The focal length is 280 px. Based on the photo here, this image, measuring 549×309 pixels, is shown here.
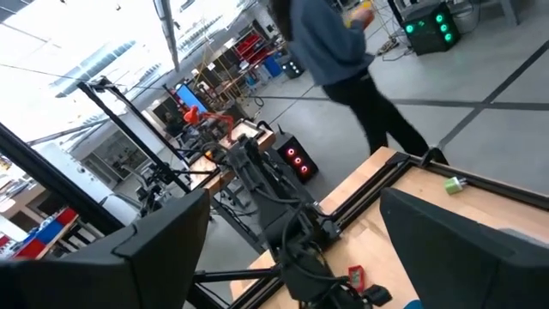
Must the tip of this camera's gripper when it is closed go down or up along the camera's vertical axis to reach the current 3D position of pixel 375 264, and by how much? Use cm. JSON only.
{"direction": "down", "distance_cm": 25.5}

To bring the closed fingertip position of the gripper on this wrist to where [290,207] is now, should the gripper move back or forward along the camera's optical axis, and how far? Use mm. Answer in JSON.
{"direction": "forward", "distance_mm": 381}

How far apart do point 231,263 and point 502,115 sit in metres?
2.460

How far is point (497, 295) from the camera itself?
0.059 meters

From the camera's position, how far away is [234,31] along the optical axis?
5.235 m

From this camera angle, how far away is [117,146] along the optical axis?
4.647 m

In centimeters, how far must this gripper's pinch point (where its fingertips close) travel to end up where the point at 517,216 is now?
66.5

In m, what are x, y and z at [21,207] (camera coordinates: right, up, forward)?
(-4.064, -0.887, 4.460)

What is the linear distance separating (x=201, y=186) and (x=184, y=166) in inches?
34.97

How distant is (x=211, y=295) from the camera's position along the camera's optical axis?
817 millimetres

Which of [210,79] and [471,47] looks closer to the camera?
[471,47]

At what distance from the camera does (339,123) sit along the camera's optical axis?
3522 millimetres

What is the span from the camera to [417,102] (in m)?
2.765

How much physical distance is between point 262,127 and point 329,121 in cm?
176.1

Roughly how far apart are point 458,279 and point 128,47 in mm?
5369

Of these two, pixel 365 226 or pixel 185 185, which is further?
pixel 185 185

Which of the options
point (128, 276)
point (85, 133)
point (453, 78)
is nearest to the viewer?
point (128, 276)

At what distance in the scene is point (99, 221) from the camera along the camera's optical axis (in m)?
0.640

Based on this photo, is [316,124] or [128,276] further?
[316,124]

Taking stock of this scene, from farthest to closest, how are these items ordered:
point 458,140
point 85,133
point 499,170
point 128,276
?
point 85,133 → point 458,140 → point 499,170 → point 128,276

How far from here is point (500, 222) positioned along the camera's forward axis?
56.7 centimetres

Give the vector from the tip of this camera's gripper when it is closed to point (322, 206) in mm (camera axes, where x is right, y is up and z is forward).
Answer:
(162, -169, 861)

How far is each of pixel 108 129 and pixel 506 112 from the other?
5061 mm

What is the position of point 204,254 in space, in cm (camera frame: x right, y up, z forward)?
(-73.9, -109.6, 298.5)

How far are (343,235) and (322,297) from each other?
434mm

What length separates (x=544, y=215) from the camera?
528 millimetres

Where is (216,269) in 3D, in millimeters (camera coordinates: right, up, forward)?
(-540, -1107, 2638)
